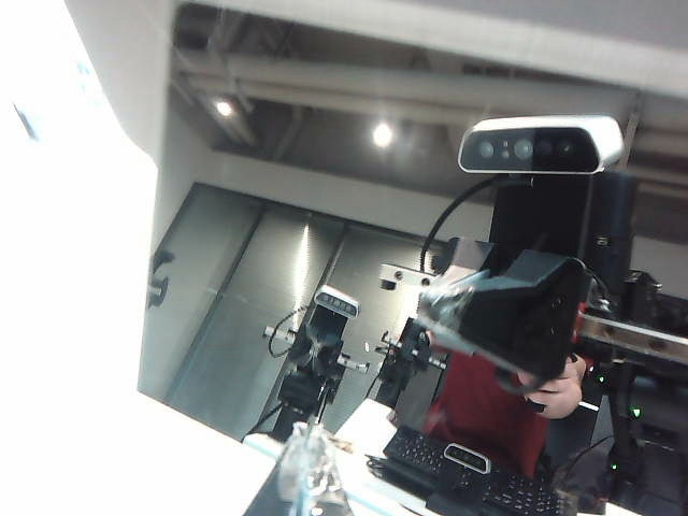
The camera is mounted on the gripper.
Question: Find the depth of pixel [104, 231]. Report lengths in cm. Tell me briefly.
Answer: Looking through the camera, pixel [104, 231] is about 35.3 cm away.

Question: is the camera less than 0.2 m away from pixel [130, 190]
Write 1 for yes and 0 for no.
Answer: 0

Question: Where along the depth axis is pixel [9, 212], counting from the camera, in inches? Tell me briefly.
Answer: The z-distance from the camera to pixel [9, 212] is 14.5 in.

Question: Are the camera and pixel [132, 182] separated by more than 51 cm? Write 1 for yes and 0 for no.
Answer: 0

